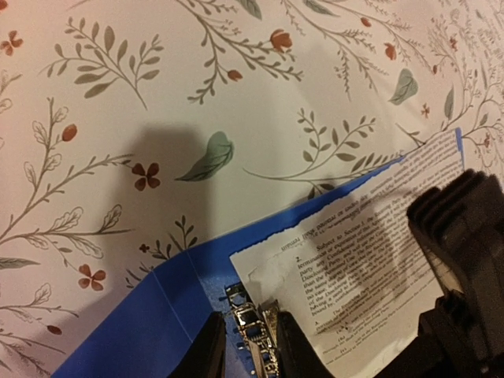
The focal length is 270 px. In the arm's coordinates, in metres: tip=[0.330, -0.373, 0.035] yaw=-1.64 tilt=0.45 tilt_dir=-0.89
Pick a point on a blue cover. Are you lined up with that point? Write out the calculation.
Blue cover: pixel (160, 331)
Where the gripper would land: (229, 286)
Error right in the picture ≈ -0.035 m
Error up in the picture ≈ -0.019 m
Picture right, in the arm's axes = (cos(yaw), sin(yaw)) = (cos(-1.64), sin(-1.64)) = (-0.069, -0.998)
Picture up, in the arm's axes = (-sin(yaw), cos(yaw)) = (0.998, -0.069)
Move = error right × picture right + error up × picture up = -0.035 × (-0.069, -0.998) + (-0.019) × (0.998, -0.069) = (-0.017, 0.036) m
Goal = tip + move = (0.330, -0.373) + (-0.017, 0.036) = (0.313, -0.337) m
Distance to move = √((-0.017)² + 0.036²) = 0.040 m
Lined up (within 0.02 m)? 0.040 ≥ 0.02, so no
